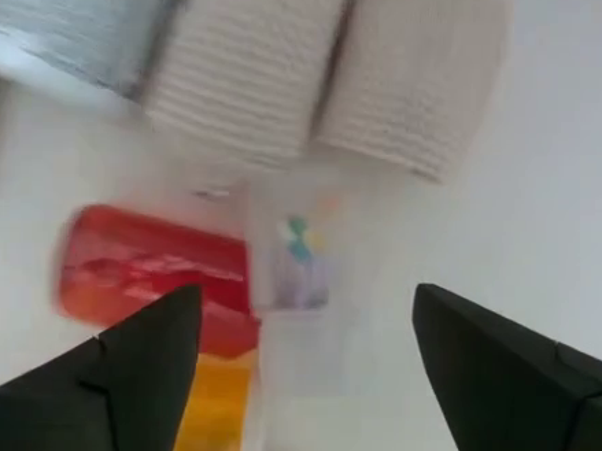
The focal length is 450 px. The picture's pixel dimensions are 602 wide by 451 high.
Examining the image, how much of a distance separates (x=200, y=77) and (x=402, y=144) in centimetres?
5.9

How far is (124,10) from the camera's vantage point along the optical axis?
0.11 m

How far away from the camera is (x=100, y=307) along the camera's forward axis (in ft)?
0.45

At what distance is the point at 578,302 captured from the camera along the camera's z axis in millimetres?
181

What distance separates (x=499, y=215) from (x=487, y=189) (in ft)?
0.04

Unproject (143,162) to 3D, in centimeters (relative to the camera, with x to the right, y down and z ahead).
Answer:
(-5.7, -2.3, 15.4)

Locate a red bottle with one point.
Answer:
(155, 274)

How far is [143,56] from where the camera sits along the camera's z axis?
0.12 metres

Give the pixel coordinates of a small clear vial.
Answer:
(295,261)

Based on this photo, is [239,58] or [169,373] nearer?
[169,373]

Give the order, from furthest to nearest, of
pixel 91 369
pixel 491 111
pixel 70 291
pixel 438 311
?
pixel 491 111 > pixel 70 291 > pixel 438 311 > pixel 91 369

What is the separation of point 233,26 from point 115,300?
0.09m

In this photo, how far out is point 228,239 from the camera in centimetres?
15.2

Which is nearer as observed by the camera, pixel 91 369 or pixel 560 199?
pixel 91 369

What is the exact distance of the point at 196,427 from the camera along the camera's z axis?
0.15 m

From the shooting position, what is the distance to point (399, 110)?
125 millimetres

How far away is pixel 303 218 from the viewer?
0.529 feet

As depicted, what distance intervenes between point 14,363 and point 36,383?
0.14 metres

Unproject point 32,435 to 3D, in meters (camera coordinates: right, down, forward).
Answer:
(-0.027, 0.021, 0.042)
